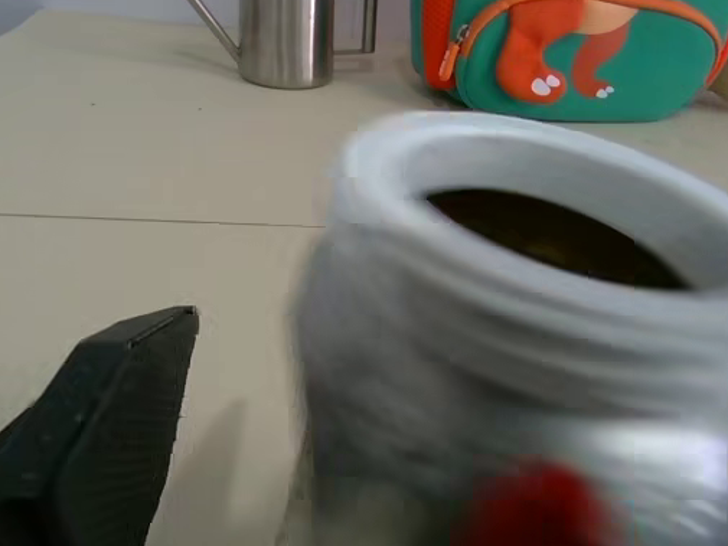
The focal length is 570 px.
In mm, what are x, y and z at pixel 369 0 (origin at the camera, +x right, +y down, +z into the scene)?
(5, -244, 517)

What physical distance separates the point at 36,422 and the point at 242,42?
50.3cm

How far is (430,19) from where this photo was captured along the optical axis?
1.482 feet

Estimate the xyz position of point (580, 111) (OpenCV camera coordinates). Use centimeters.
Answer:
(17.9, -13.4, 47.6)

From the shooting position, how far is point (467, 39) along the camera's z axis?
0.438 metres

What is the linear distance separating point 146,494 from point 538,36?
45.1 cm

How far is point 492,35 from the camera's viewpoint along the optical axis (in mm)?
437

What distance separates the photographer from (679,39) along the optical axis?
459 mm

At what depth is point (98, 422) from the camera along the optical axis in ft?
0.202

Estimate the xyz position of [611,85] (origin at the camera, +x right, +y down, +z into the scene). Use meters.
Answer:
(0.202, -0.153, 0.469)

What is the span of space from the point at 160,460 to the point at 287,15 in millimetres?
474

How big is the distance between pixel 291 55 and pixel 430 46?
0.121 meters

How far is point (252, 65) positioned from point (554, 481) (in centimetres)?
50.6

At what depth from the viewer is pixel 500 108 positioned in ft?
1.527

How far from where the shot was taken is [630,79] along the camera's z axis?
1.544 ft

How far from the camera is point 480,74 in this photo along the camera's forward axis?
1.468 ft

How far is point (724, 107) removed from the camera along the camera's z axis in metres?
0.558
